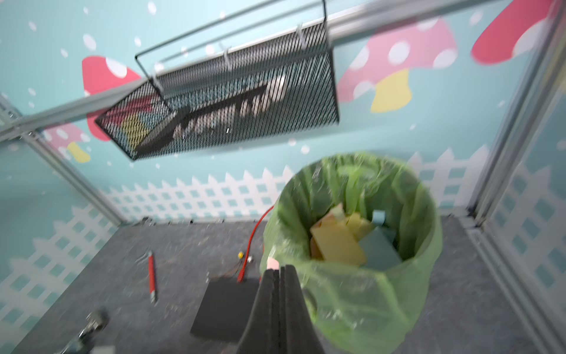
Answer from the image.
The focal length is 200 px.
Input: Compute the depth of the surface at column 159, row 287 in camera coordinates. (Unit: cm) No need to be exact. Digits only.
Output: 54
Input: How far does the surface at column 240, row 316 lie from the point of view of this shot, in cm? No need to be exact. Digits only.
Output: 41
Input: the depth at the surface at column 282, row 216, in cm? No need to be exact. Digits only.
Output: 28
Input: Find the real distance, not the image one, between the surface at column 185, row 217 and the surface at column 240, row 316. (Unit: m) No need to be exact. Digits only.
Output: 0.45
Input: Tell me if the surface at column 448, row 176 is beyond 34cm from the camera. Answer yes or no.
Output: Yes.
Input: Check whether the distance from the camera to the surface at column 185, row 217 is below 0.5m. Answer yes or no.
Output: No.
